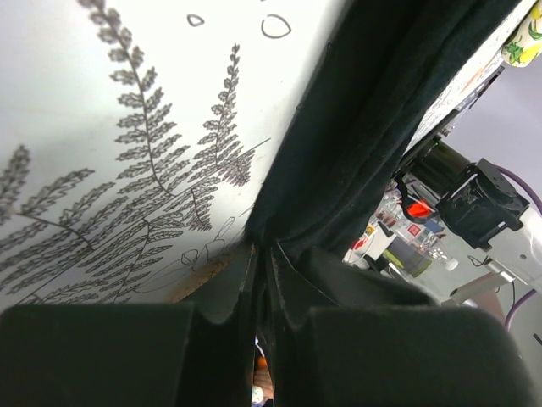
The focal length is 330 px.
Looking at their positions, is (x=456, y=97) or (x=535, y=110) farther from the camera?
(x=535, y=110)

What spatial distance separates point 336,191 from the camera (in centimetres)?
11.2

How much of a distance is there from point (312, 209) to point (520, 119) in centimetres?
69.1

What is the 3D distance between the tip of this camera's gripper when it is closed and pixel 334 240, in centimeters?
4.8

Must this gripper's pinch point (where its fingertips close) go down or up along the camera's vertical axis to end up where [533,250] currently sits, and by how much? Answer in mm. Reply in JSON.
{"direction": "down", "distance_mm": 33}

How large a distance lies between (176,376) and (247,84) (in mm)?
56

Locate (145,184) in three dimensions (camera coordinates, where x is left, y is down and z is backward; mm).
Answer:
(24, -4, -66)

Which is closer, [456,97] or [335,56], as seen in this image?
[335,56]

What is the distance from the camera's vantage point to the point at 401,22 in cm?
7.5

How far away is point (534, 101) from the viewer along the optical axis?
1.904 feet

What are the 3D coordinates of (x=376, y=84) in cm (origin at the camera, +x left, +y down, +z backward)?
(-3.0, -3.2, -8.7)

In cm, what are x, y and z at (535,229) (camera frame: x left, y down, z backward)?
(-31.9, 2.7, -38.6)

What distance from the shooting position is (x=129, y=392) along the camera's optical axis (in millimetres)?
29

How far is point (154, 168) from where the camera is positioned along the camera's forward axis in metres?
0.065

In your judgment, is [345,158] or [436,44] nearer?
[436,44]

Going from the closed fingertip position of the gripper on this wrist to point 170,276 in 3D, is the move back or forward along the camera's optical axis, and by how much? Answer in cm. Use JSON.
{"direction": "back", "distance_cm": 4.0}

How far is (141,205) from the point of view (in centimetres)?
7.0

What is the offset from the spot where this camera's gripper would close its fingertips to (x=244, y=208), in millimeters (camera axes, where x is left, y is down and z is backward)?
(6, -17, 33)

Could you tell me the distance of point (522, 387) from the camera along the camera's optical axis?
29 millimetres

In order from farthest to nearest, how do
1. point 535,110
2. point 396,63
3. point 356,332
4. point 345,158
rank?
1. point 535,110
2. point 345,158
3. point 396,63
4. point 356,332

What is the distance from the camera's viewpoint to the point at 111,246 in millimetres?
72

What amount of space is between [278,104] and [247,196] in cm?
3.6

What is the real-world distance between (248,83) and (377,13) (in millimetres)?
35

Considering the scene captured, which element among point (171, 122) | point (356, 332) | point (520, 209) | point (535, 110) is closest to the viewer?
point (356, 332)

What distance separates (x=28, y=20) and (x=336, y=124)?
0.254 feet

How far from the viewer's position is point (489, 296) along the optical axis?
0.853 metres

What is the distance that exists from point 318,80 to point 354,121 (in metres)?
0.017
